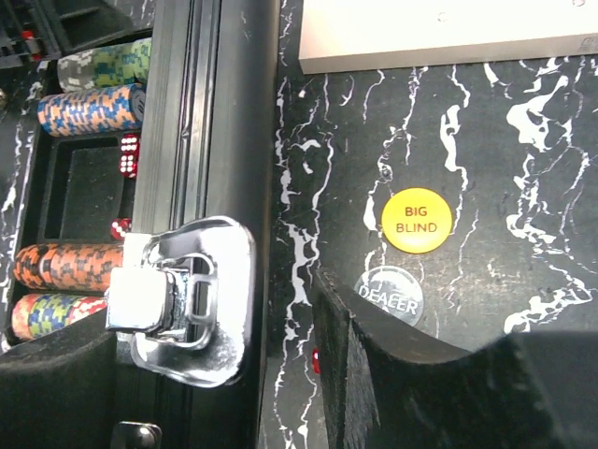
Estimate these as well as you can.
how wide the yellow big-blind button at [416, 222] is?
I'd estimate 4.9 cm.
What is the depth value of the silver latch?
Looks like 9.2 cm.
depth of the dealer button at [391, 294]
The depth is 29.2 cm.
depth from camera for the yellow big-blind button at [416, 222]
The yellow big-blind button at [416, 222] sits about 29.6 cm away.
